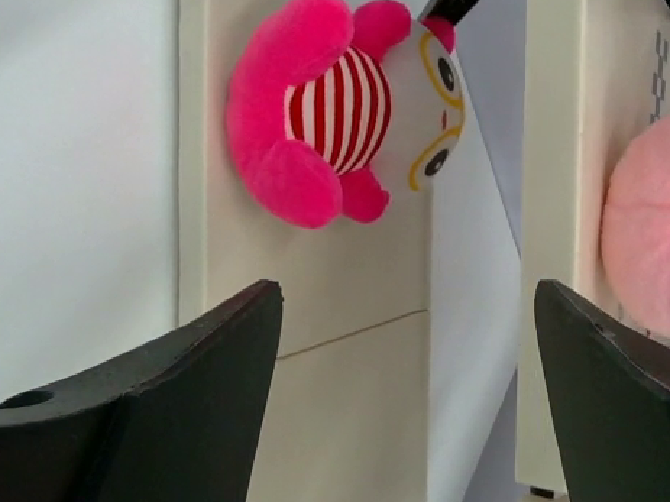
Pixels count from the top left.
The forward distance from the fingertips along the gripper's axis to the striped doll near x=345, y=116 is 6 in.
